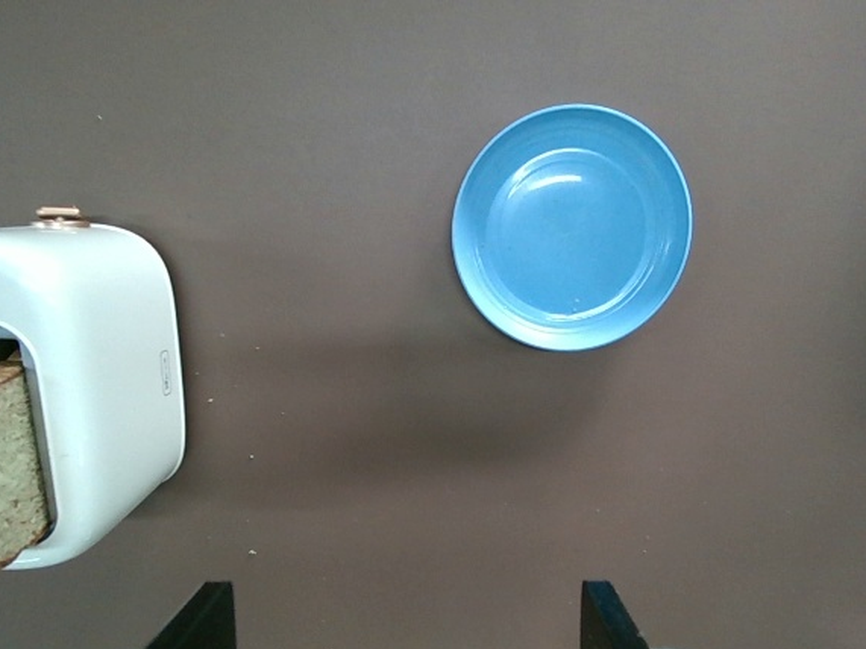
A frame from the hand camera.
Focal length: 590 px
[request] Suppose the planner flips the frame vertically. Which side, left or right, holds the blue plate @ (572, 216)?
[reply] right
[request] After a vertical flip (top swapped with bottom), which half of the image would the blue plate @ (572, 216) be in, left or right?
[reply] right
